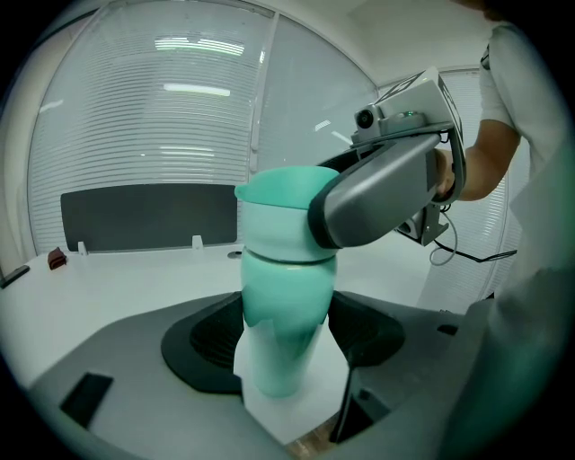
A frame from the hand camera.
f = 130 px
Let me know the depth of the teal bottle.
It's 6.3 cm away.
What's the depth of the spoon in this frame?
I can't answer that: there isn't a spoon in the photo.
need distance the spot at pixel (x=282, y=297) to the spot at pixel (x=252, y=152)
Close to 62.8 cm.
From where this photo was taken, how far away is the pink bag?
I can't answer that: there isn't a pink bag in the photo.
